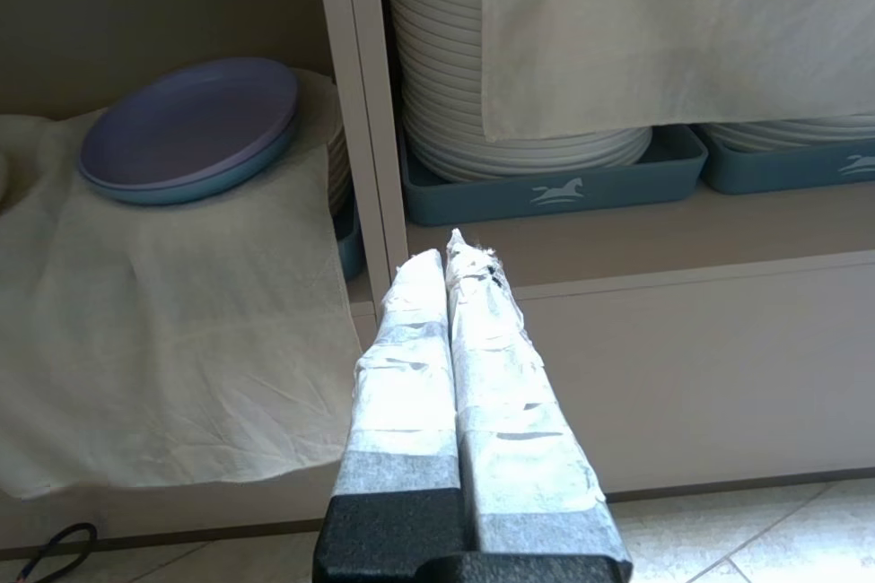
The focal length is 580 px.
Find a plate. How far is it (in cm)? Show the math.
Position in the image: (205, 117)
Edge pixels: (79, 167), (297, 85)
Span in the image = √((297 - 79)² + (167 - 85)²) = 233 px
Physical span ≈ 19.2 cm
Distance from the camera = focal length · physical span / span in the image = 580 · 19.2 / 233 = 47.8 cm
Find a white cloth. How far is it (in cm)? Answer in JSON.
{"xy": [113, 348], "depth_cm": 46.1}
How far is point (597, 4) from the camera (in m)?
0.40
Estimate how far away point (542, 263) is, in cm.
46.5
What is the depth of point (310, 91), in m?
0.53
